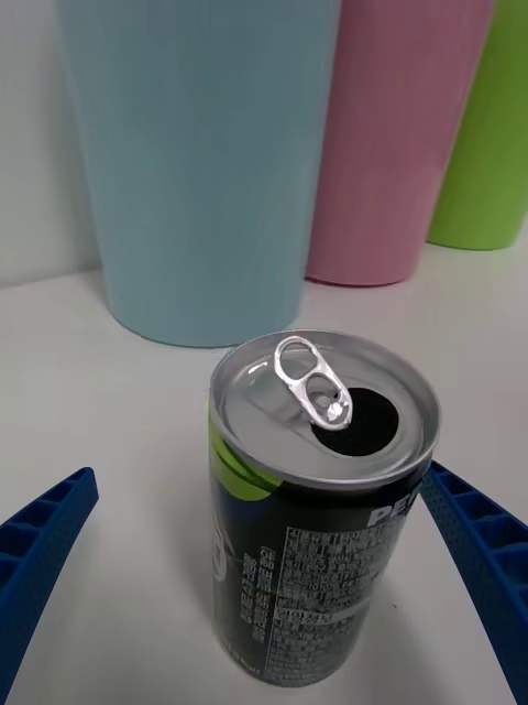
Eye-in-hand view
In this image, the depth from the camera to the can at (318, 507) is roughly 8.3cm.
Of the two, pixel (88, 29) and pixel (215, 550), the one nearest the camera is pixel (215, 550).
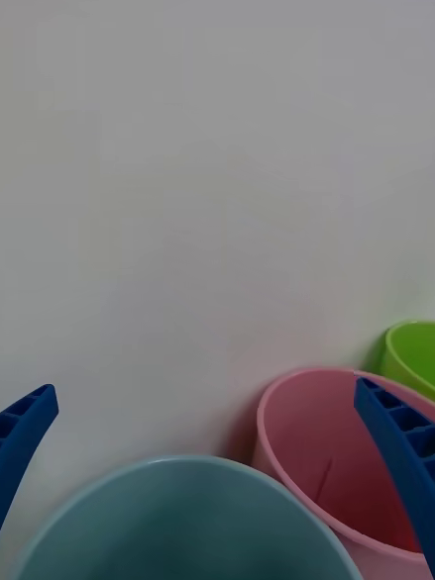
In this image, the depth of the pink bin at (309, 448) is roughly 35.2cm.
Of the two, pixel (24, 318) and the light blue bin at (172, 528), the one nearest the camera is pixel (24, 318).
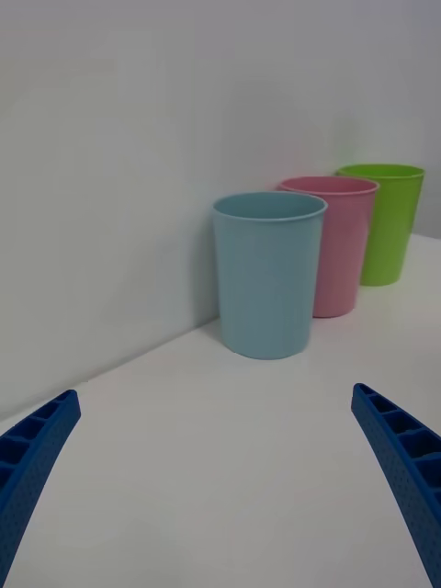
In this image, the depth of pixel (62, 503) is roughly 37.2cm.
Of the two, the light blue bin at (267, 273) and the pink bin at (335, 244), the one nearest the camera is the light blue bin.
